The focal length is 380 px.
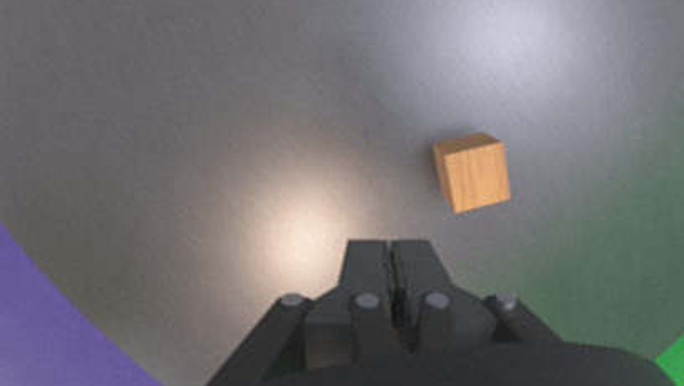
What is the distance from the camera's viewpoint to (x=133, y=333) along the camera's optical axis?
7.92 inches

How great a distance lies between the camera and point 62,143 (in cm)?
16.4

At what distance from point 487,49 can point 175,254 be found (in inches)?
6.99

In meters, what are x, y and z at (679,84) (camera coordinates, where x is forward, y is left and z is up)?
(0.144, -0.182, 0.062)

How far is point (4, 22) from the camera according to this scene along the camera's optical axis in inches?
5.59

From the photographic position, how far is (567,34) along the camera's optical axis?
0.14 meters

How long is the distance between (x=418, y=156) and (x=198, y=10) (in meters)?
0.12

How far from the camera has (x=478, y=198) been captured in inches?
5.67

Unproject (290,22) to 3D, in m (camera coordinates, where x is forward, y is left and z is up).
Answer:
(0.147, 0.021, 0.071)

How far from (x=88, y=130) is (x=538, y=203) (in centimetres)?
22.7

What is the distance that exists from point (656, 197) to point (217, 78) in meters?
0.24

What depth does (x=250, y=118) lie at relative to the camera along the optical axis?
0.16 meters

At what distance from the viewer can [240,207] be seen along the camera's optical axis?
17.3cm

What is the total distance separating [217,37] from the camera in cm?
14.9
